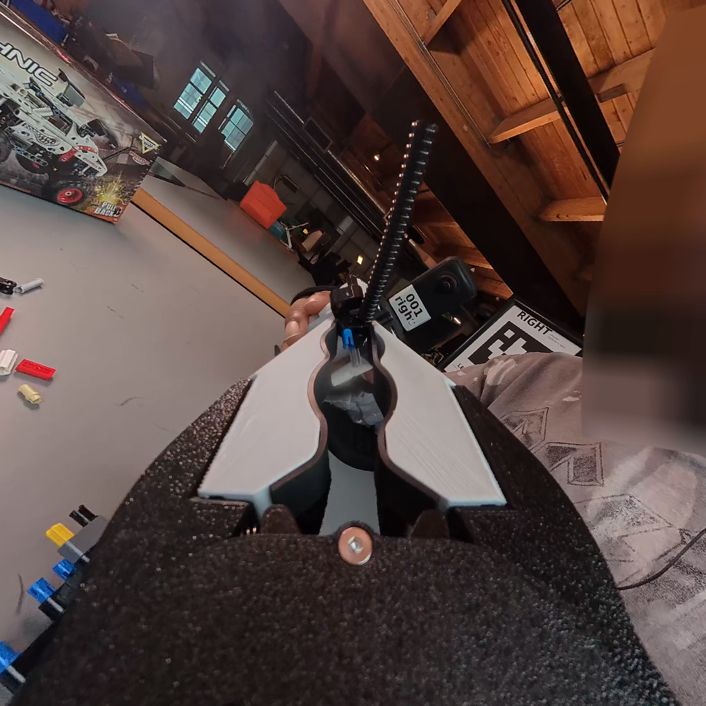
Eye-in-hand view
> Checking: how far is the table at (144, 344) from my camera right now? Reply in plain English.
That's 0.282m.
> Determine the distance from the small black assembly at (349, 306) to the table at (144, 344). Reply in plain English.
They're about 0.248m apart.
> Could you estimate how far the wooden plank ceiling at (509, 75) is from the camera? Reply in plain English.
3.064m or so.
